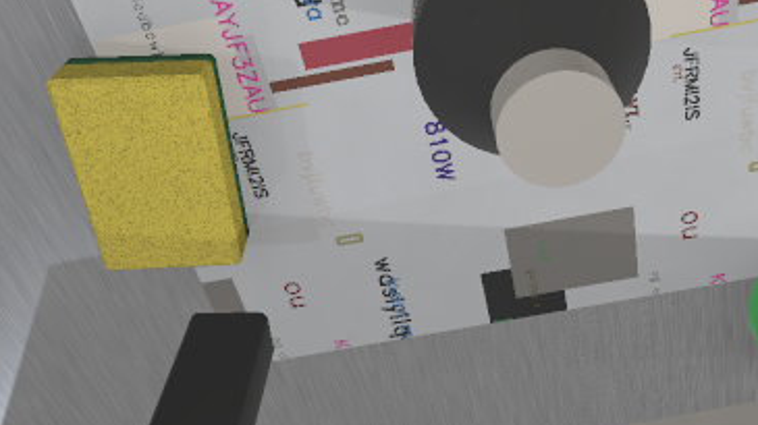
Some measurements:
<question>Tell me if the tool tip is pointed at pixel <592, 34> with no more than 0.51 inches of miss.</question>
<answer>no</answer>
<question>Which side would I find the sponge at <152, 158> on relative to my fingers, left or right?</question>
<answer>left</answer>
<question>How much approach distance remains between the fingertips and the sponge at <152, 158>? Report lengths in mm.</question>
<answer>195 millimetres</answer>
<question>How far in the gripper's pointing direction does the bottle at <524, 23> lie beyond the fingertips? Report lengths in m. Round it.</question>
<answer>0.10 metres</answer>
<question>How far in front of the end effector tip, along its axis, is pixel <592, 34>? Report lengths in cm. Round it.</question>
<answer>10 centimetres</answer>
